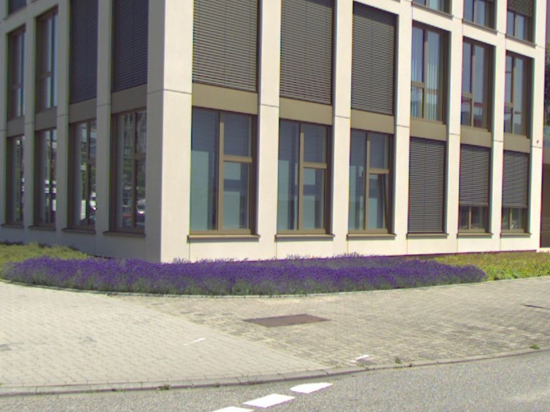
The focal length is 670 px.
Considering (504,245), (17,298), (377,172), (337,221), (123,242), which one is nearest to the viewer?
(17,298)

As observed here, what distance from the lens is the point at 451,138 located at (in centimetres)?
2245

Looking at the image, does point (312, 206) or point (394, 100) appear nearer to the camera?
point (312, 206)

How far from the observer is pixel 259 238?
676 inches

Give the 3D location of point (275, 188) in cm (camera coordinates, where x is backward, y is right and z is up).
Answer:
(-1749, 0, 44)

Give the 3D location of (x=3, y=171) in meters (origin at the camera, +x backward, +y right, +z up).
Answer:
(-23.71, -9.57, 1.18)

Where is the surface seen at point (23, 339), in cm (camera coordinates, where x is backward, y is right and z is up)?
(-823, -310, -158)

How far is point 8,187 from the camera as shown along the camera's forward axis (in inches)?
937

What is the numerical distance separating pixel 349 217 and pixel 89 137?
7.67 metres

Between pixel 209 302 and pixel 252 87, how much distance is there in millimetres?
7417

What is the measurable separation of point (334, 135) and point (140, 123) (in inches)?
212

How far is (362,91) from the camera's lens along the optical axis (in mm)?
19935

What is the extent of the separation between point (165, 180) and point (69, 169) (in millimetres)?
5582

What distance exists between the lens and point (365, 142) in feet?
66.7

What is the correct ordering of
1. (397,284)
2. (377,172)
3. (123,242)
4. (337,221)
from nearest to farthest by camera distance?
(397,284), (123,242), (337,221), (377,172)

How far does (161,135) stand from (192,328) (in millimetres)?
7186

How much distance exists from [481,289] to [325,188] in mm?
5767

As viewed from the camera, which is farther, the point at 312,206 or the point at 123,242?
the point at 312,206

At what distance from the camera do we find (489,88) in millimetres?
24447

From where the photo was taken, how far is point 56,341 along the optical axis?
8159mm

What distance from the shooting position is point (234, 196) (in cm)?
1733

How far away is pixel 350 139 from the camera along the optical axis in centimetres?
1930

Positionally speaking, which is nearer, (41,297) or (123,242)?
(41,297)
